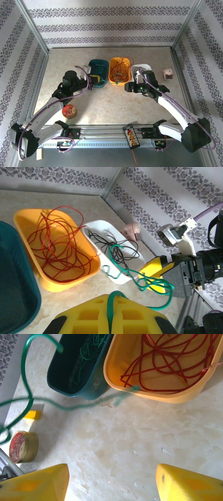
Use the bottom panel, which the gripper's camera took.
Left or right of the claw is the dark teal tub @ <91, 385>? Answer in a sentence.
To center on the dark teal tub @ <91, 385>, the arm must translate left.
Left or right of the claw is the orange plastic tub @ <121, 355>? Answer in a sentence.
To center on the orange plastic tub @ <121, 355>, the arm must translate right.
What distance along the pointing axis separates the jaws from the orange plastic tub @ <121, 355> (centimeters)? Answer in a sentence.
The remaining forward travel before the fingers are even with the orange plastic tub @ <121, 355> is 21.5 centimeters.
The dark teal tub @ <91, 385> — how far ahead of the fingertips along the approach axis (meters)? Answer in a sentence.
Projected onto the approach axis, the distance from the fingertips to the dark teal tub @ <91, 385> comes to 0.196 meters.
